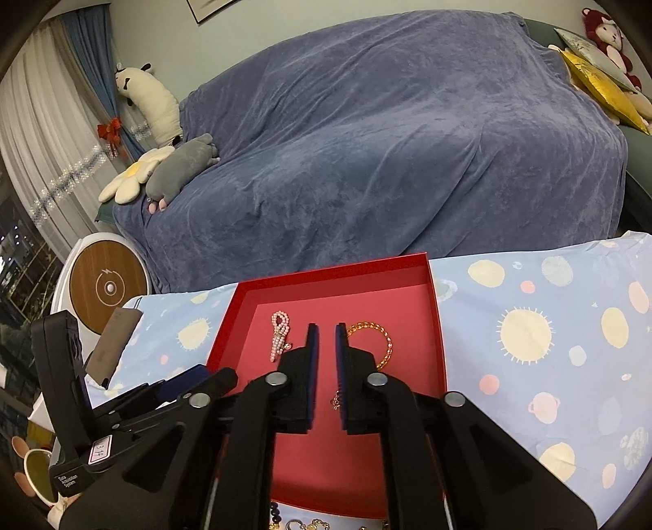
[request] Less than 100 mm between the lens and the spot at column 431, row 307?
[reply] no
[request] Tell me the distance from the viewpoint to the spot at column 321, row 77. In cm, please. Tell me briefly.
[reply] Along the camera's viewing axis, the spot at column 321, row 77 is 83.4 cm out.
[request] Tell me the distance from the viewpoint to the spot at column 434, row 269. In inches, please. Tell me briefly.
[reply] Looking through the camera, the spot at column 434, row 269 is about 11.6 in away.
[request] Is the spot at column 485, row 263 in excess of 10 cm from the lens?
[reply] yes
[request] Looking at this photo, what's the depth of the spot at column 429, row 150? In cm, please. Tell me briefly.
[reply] The z-distance from the camera to the spot at column 429, row 150 is 57.6 cm.
